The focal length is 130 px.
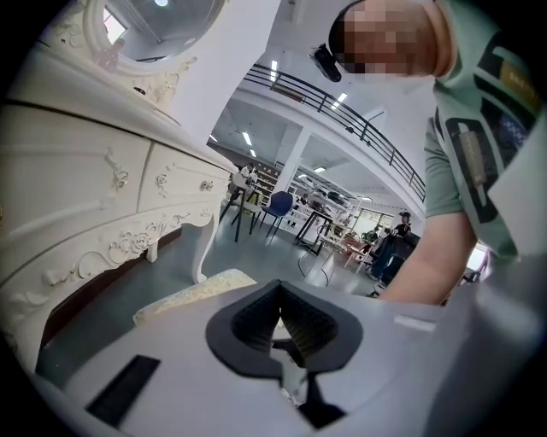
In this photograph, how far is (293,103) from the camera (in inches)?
91.83

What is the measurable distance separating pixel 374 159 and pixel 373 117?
2.462 metres

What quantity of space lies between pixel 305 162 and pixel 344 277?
4.468 m

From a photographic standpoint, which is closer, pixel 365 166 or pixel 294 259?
pixel 294 259

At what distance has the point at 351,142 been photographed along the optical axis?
2.653m

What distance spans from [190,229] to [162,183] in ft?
4.462

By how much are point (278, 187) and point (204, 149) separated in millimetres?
2722

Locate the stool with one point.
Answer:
[192,295]

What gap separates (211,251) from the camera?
1.135 meters

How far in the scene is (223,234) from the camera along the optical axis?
5.222ft

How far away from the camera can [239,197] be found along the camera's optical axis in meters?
1.593

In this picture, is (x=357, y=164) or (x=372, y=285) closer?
(x=372, y=285)

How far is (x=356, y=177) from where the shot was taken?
13.025 feet

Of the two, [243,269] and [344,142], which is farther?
[344,142]

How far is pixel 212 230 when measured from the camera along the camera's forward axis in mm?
618

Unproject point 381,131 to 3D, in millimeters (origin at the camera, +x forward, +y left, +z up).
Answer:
(3048, -3447, 2817)

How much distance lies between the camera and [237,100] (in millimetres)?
2331

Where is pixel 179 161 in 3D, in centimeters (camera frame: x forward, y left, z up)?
(21.6, 19.5, 11.4)
